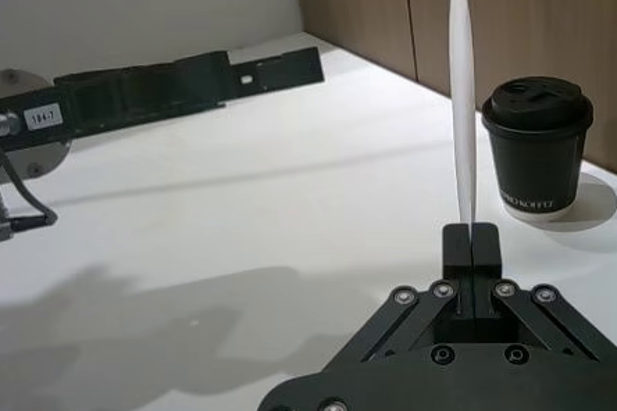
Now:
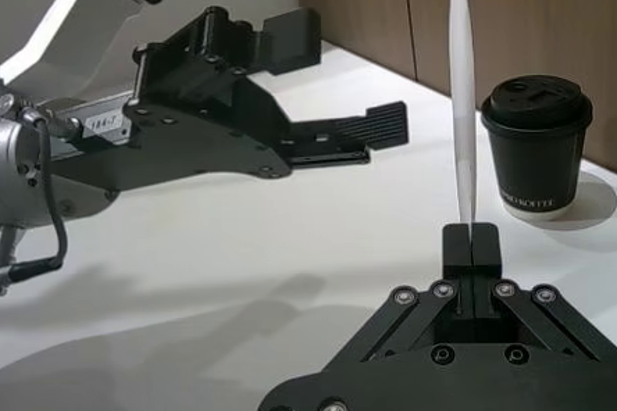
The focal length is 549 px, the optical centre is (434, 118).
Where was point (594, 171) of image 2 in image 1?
[594, 172]
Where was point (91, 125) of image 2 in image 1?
moved
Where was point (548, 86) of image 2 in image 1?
[548, 88]
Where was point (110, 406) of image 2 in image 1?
[110, 405]
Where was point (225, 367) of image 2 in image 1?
[225, 366]
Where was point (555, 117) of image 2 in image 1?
[555, 118]
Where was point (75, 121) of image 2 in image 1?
moved
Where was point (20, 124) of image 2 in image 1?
moved
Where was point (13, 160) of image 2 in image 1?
moved
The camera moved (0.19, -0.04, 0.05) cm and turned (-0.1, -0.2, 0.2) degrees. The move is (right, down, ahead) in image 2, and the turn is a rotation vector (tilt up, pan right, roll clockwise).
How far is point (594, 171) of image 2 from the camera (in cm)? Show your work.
Match in image 1: (594, 172)
Lens distortion: small
With the camera's turn undone = (594, 172) rotated by (0.1, 0.2, -0.2) degrees = (596, 171)
Disparity in x = 596 - 594 = 2 px, too small to triangulate
Depth ~ 52.1 cm
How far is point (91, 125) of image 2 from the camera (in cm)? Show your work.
Match in image 1: it moved, so can't triangulate
Depth ~ 23.6 cm
